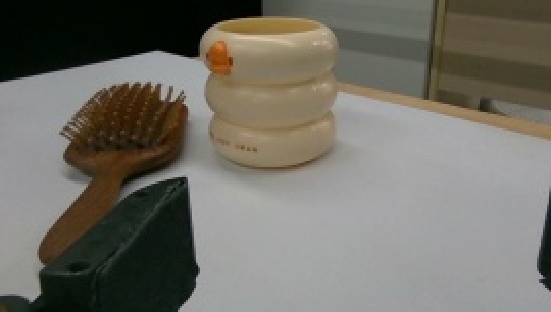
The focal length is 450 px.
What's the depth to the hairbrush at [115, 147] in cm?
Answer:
34.8 cm
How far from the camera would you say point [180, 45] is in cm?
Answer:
141.7 cm
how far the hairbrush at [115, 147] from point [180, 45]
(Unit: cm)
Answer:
113.1 cm
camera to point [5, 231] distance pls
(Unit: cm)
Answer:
28.3 cm
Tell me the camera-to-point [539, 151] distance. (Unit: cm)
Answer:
35.0 cm
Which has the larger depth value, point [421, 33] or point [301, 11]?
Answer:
Point [301, 11]
